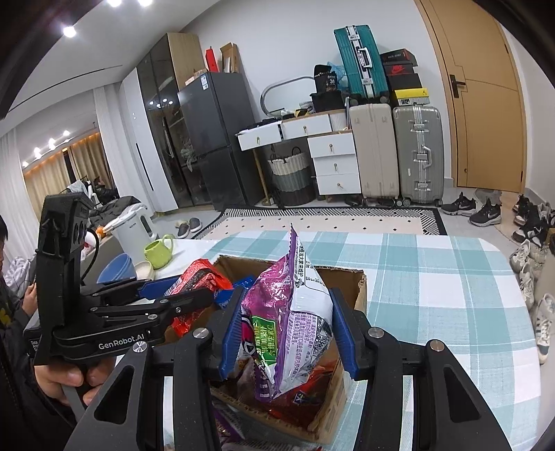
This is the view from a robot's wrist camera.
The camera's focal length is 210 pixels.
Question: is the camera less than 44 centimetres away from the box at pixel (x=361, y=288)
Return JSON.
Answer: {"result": true}

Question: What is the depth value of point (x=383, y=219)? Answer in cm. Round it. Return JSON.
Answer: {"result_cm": 137}

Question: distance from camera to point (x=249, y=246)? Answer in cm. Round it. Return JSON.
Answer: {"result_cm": 53}

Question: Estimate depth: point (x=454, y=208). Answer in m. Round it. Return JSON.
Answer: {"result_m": 1.15}

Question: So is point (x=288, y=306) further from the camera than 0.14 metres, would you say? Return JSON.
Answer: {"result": false}

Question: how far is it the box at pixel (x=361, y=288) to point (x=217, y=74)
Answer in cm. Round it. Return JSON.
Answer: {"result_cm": 218}

